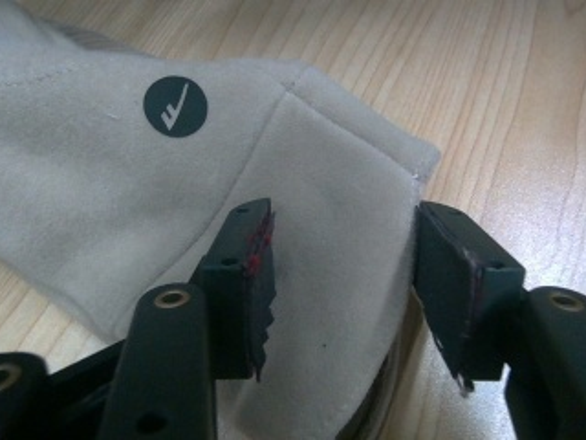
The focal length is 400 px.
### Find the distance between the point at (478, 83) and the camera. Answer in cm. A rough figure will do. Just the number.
14

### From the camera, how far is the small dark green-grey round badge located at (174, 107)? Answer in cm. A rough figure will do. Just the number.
13

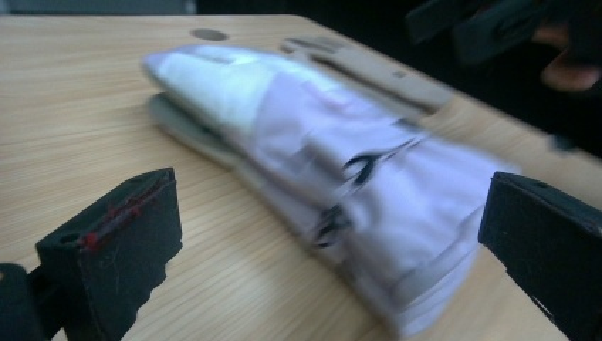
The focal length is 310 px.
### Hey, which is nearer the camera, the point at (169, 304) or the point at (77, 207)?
point at (169, 304)

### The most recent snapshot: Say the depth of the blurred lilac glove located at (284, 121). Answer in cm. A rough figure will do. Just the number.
18

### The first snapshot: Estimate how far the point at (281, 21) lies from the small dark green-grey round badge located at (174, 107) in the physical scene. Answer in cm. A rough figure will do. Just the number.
7

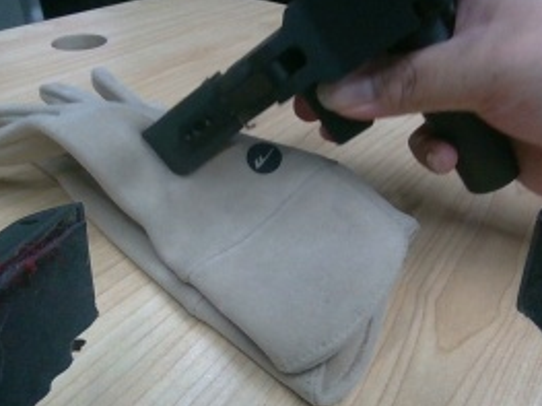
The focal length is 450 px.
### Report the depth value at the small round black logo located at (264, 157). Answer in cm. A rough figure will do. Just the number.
19

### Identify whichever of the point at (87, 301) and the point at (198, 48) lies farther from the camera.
point at (198, 48)

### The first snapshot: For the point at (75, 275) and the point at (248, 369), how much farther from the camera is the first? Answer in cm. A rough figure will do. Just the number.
3

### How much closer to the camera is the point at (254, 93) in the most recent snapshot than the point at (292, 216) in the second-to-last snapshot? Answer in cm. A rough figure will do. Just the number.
4

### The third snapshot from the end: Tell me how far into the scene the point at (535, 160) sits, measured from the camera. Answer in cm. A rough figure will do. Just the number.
12

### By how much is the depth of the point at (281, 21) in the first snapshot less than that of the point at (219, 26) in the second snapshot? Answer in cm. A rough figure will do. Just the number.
31

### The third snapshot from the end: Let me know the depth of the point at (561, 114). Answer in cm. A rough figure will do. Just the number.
13

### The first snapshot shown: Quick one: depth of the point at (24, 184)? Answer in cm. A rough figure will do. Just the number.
12

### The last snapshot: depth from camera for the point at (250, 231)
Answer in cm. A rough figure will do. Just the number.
18

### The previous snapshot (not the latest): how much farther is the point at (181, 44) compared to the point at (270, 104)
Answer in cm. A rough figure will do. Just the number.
20

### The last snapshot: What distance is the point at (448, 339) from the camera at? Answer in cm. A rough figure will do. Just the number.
17

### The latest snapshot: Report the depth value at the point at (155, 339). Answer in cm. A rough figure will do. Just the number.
16

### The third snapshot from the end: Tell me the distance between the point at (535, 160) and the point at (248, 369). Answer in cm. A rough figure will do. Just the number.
11

